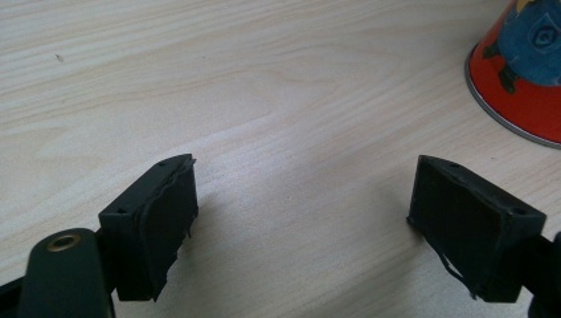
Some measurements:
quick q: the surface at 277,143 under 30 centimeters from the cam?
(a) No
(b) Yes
b
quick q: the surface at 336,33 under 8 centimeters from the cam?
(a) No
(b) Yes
a
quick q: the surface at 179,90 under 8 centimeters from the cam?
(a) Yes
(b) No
b
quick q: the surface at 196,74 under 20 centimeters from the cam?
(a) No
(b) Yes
b
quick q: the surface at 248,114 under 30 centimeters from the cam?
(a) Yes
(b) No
a
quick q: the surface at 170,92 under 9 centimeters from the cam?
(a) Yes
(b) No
b
